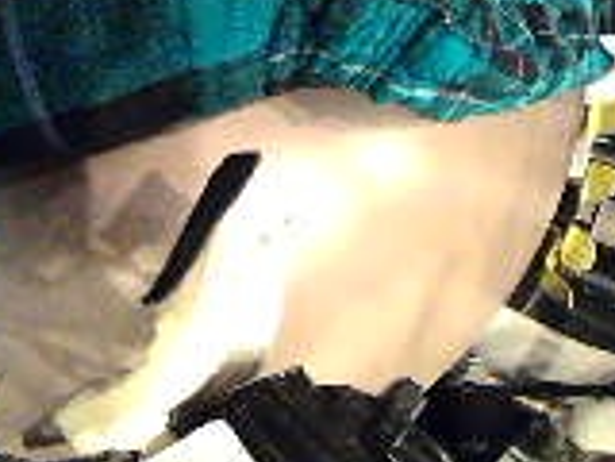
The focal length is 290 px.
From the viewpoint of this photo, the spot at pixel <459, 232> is 18.4 centimeters away.
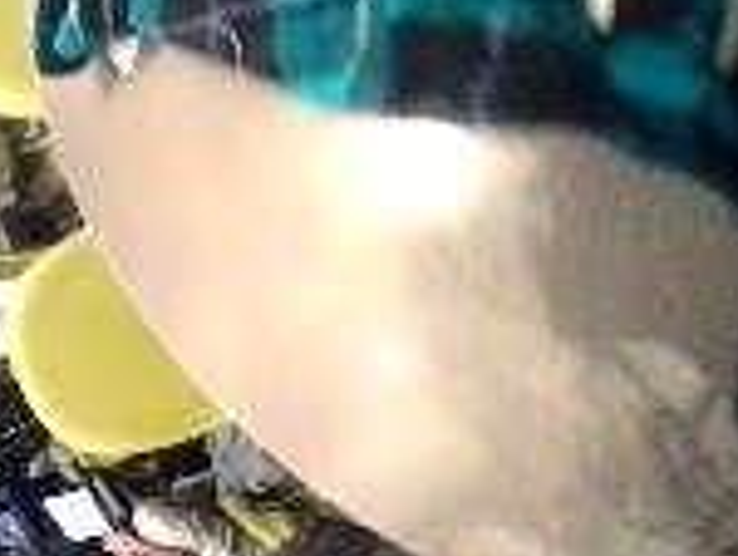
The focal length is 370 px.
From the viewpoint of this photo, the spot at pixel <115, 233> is 16.8 centimeters away.
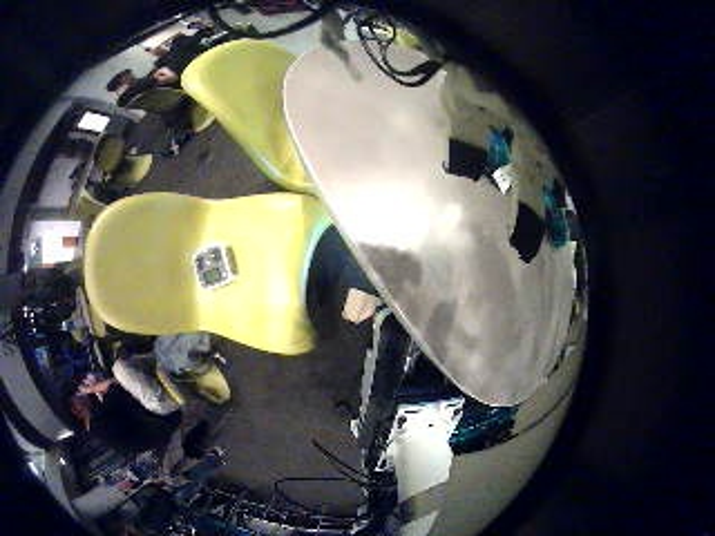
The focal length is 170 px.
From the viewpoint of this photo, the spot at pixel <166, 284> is 49.3 centimeters away.
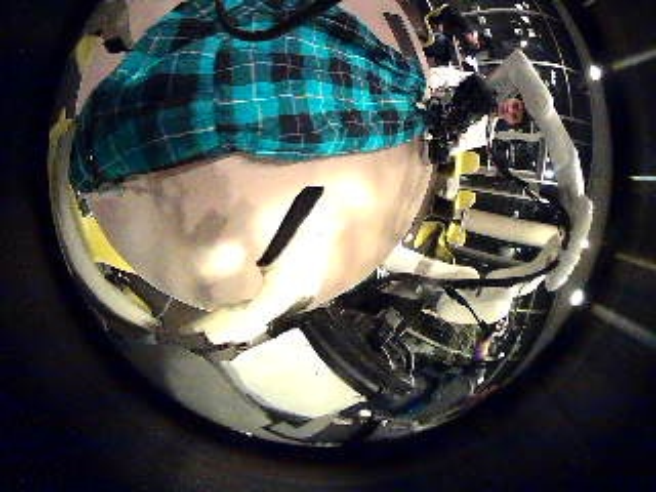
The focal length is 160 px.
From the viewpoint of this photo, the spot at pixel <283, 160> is 18.3 centimeters away.
